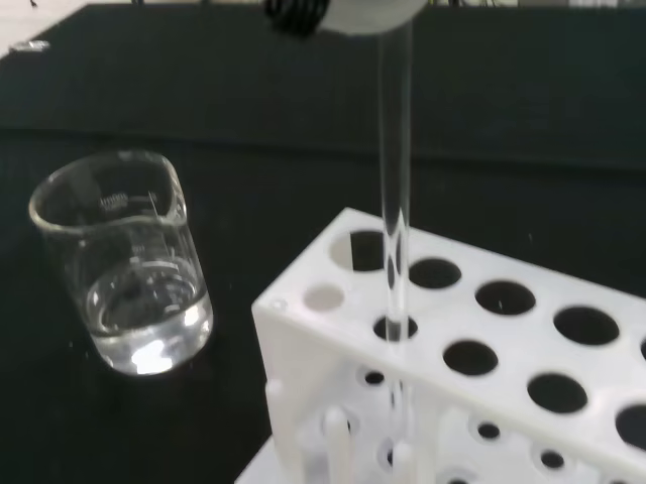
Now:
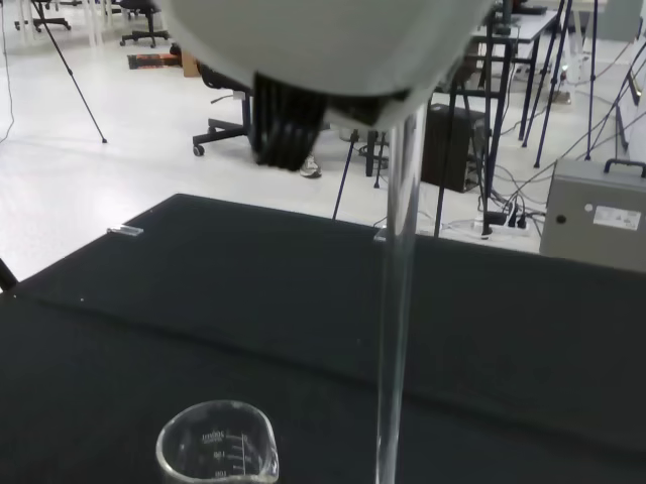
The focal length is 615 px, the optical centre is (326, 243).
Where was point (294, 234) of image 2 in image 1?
[224, 25]
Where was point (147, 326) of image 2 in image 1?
[59, 133]
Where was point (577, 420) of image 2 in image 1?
[553, 154]
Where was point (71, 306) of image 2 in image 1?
out of view
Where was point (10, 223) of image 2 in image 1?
out of view
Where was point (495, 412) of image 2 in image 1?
[459, 160]
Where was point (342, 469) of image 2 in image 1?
[289, 236]
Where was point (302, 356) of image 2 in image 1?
[239, 139]
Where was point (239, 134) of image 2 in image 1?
out of view
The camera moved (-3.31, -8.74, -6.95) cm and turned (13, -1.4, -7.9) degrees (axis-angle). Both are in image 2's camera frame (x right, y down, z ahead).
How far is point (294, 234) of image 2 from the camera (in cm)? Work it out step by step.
Match in image 1: (224, 25)
Lens distortion: small
With the camera's turn undone = (224, 25) rotated by (-13, 1.4, 7.9) degrees = (264, 163)
Shift in y = 163 - 234 = -71 px
Pixels from centre = 163 - 243 = -80 px
Depth = (focal length × move down - pixels from centre × move ahead) / shift = (615 × (-8.74) - (-80) × (-6.95)) / (-71) = (-5375.1 - 556) / (-71) = -5931.1 / (-71) = 83.5 cm
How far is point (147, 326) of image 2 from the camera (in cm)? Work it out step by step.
Match in image 1: (59, 133)
Lens distortion: small
With the camera's turn undone = (59, 133) rotated by (-13, 1.4, 7.9) degrees = (90, 240)
Shift in y = 240 - 326 = -86 px
Pixels from centre = 240 - 243 = -3 px
Depth = (focal length × move down - pixels from centre × move ahead) / shift = (615 × (-8.74) - (-3) × (-6.95)) / (-86) = (-5375.1 - 20.85) / (-86) = -5395.95 / (-86) = 62.7 cm
